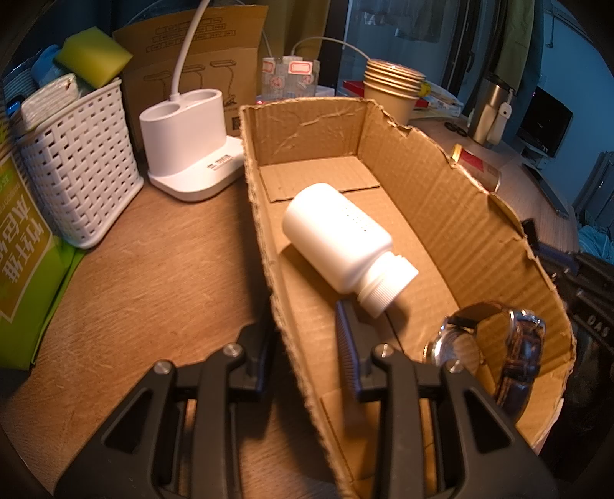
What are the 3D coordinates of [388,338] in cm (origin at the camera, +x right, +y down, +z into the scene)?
(4.8, 5.2, 12.2)

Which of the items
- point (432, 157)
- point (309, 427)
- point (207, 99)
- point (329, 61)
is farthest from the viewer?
point (329, 61)

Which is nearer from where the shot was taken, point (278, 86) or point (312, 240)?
point (312, 240)

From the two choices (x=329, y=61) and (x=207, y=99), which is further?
(x=329, y=61)

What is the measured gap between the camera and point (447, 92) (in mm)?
427

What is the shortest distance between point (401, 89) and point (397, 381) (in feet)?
0.905

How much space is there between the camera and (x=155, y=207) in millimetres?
175

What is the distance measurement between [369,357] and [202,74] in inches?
11.29

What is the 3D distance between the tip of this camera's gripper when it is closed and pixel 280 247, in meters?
0.047

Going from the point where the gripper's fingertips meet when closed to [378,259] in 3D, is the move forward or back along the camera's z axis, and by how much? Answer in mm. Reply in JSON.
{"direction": "back", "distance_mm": 20}

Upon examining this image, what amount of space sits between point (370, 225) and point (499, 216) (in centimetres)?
7.9

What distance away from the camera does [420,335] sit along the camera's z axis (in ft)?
0.403

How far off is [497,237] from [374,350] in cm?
9.8

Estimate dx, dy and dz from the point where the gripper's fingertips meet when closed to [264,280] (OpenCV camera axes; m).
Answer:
(-0.025, -0.015, 0.013)

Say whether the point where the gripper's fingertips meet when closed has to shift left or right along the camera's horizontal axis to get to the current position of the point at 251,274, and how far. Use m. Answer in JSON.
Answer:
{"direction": "left", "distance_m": 0.034}

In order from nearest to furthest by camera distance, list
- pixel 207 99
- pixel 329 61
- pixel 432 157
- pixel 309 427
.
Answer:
pixel 309 427 → pixel 432 157 → pixel 207 99 → pixel 329 61

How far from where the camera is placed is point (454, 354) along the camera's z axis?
101mm

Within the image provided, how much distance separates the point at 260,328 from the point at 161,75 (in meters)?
0.261

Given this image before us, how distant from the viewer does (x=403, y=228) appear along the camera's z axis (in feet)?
0.574

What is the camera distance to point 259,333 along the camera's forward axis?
91 mm

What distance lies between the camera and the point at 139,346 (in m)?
0.104

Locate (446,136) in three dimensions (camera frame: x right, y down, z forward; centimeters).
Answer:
(27.2, -21.3, 35.6)

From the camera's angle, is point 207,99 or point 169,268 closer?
point 169,268

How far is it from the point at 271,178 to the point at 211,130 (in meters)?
0.082

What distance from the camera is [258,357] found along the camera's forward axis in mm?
77

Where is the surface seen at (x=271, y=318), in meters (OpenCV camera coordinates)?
(-0.015, 0.032, 0.102)

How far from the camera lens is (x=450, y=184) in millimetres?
130
